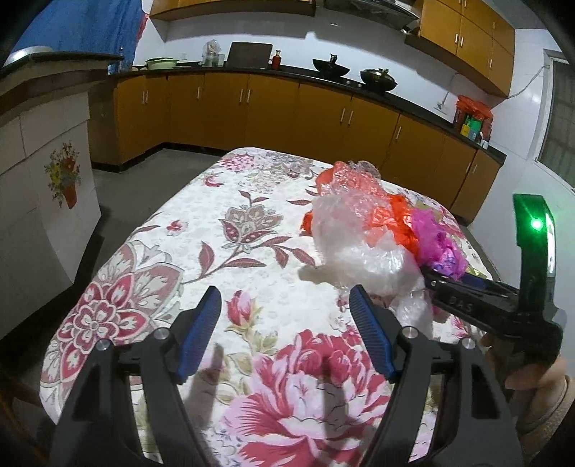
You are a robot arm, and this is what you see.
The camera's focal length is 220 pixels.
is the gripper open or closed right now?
open
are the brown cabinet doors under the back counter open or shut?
shut
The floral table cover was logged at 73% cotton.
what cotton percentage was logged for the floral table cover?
The floral table cover was logged at 73% cotton.
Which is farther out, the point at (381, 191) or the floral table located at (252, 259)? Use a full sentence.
Comparing the point at (381, 191) with the floral table located at (252, 259), the object at greater depth is the point at (381, 191).
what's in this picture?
A black two-fingered gripper over a table with a floral cover in a kitchen, with a pile of white, orange and purple bags or wrappers on it and a hand holding another black device at the right.
